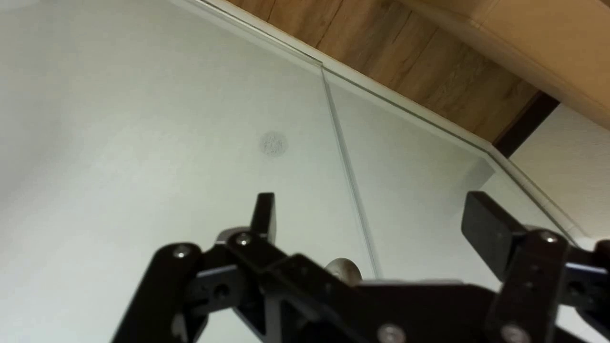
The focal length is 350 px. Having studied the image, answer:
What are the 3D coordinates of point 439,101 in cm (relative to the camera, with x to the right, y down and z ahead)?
(48.8, -26.4, 128.8)

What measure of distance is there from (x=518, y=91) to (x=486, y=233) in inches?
53.53

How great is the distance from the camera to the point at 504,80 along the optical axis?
1.240m

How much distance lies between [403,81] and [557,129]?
523mm

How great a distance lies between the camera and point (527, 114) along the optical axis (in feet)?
4.254

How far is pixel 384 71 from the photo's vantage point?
3.989 ft

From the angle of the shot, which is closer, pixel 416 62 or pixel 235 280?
pixel 235 280

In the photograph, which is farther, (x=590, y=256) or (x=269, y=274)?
(x=590, y=256)

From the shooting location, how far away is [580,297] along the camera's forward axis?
0.376 feet

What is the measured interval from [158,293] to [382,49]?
3.948 feet

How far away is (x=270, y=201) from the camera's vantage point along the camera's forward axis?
0.148m

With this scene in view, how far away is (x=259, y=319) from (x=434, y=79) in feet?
4.189

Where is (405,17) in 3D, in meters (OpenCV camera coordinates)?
(0.315, -0.495, 1.110)

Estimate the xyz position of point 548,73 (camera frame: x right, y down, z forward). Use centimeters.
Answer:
(35.6, -14.7, 51.5)

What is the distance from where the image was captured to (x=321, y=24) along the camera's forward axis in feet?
3.670

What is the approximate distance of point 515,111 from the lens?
1315mm

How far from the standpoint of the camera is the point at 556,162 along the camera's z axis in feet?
3.647

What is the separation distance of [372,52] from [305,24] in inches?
9.61

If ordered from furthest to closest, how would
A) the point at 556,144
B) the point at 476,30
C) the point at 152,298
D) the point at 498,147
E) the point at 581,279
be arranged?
1. the point at 498,147
2. the point at 556,144
3. the point at 476,30
4. the point at 581,279
5. the point at 152,298

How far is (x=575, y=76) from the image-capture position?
0.515 m

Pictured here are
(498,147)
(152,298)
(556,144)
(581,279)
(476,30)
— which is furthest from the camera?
(498,147)

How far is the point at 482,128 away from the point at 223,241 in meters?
1.444

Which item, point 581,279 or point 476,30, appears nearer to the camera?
point 581,279
